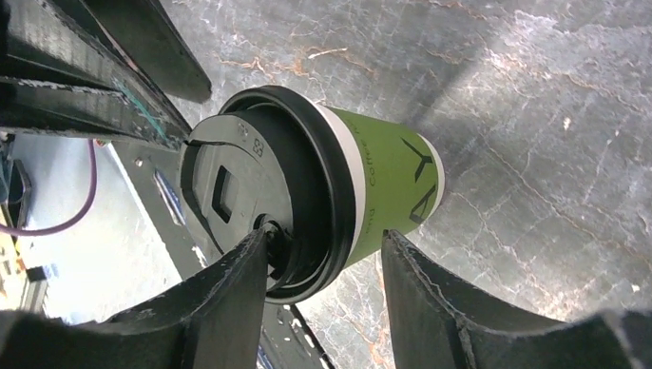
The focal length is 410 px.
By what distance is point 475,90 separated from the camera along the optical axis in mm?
219

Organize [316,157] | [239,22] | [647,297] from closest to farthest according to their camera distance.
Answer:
[316,157], [647,297], [239,22]

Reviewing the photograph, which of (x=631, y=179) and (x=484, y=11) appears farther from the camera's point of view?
(x=484, y=11)

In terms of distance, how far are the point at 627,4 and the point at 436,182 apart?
112 millimetres

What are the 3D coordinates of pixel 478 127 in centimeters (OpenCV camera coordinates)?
(8.2, -3.0, 22.0)

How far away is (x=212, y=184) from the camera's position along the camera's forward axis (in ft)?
0.544

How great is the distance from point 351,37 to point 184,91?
0.371 ft

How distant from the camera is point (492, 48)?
21.2 centimetres

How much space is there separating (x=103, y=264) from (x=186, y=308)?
1.840 feet

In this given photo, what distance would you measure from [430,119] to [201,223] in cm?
14.1

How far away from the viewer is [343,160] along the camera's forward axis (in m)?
0.144

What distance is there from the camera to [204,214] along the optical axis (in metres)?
0.173

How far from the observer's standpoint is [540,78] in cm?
19.9

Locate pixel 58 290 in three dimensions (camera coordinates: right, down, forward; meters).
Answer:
(-0.453, 0.180, 0.691)

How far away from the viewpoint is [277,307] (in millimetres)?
339

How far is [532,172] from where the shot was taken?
0.204 meters

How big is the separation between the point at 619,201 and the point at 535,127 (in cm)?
4.9

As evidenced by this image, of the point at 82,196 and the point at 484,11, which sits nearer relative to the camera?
the point at 484,11

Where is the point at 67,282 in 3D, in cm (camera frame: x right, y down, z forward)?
(-41.7, 15.9, 65.9)

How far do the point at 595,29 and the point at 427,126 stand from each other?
0.091m

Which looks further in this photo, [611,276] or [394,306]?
[611,276]

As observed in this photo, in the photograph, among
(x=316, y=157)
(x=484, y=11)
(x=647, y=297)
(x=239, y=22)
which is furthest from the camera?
(x=239, y=22)

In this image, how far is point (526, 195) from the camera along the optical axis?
0.207 metres
